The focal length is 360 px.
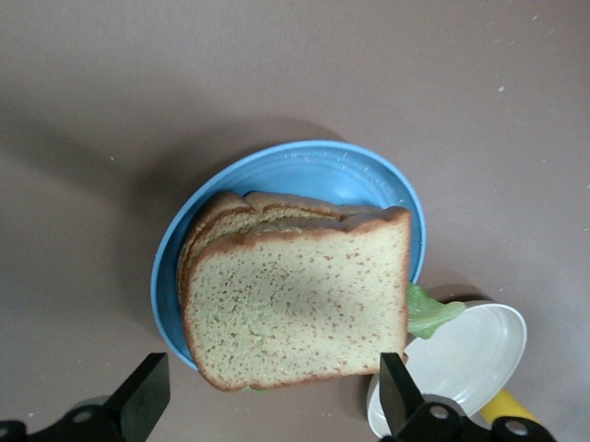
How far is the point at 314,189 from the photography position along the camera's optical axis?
239 millimetres

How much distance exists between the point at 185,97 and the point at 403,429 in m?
0.19

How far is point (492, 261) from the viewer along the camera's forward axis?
1.163 feet

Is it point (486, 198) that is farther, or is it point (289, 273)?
point (486, 198)

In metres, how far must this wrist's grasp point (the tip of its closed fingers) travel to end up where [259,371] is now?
0.05

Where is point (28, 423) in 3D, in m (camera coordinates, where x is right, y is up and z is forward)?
(-0.198, -0.145, 0.261)

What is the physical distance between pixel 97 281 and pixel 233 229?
0.354ft

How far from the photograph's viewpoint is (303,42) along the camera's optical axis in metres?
0.21

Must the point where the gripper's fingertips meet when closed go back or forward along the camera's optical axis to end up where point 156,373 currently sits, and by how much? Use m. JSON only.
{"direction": "back", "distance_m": 0.028}

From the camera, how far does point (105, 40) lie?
17.5 centimetres

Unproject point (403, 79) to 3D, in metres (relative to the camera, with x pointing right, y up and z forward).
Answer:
(0.070, 0.097, 0.236)

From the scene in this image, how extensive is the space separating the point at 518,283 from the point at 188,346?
357 millimetres

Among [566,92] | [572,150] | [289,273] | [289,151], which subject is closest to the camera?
[289,273]

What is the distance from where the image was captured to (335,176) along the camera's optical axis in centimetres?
23.9

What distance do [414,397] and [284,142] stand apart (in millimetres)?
165

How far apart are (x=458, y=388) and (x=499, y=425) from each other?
395 mm

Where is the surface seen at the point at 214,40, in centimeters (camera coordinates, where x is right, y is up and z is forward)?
(-4.5, 9.9, 19.1)

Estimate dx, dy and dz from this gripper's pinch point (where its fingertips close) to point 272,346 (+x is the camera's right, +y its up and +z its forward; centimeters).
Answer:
(-0.4, -0.8, 4.0)

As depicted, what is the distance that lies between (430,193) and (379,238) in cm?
12.2

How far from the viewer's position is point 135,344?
261mm

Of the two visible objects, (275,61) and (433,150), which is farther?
(433,150)

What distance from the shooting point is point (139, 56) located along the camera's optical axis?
183mm

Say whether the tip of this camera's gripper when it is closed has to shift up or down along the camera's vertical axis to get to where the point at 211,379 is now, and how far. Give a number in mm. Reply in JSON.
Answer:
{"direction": "down", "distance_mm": 26}

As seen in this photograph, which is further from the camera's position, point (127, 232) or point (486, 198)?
point (486, 198)

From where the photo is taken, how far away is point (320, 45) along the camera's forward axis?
20.9 centimetres

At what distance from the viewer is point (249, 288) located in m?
0.19

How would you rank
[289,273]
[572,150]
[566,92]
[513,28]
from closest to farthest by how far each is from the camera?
[289,273], [513,28], [566,92], [572,150]
